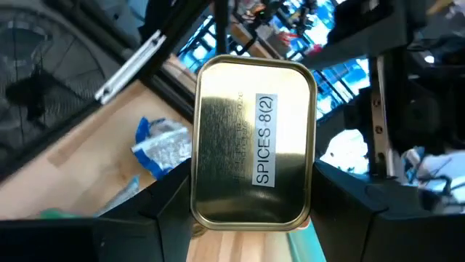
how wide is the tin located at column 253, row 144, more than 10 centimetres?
no
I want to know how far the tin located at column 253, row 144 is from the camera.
It's about 8.9 centimetres away.
